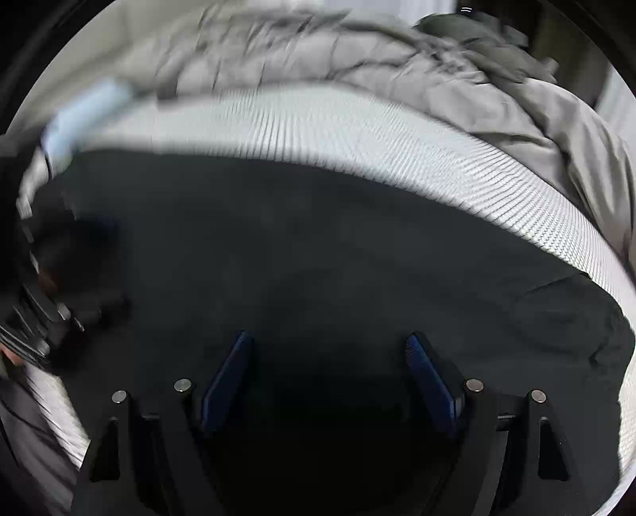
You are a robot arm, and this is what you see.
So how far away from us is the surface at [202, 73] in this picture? 40.9 cm, roughly.
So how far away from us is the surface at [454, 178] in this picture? 24.2 cm, roughly.
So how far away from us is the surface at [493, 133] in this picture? 33.8 cm, roughly.
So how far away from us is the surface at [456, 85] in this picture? 34.5 cm, roughly.
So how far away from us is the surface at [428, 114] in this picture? 38.2 cm, roughly.
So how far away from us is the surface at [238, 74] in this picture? 42.5 cm, roughly.
